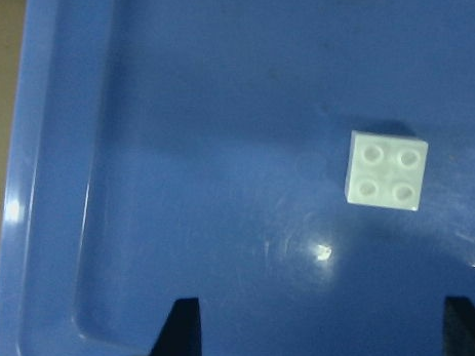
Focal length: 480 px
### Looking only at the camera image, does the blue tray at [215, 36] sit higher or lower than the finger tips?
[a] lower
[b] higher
b

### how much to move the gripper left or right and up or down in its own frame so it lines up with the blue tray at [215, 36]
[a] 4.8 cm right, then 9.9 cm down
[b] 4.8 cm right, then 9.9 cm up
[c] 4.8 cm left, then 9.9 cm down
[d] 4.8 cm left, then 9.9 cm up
d

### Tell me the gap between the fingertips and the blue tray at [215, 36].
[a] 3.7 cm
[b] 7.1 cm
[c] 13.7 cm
c

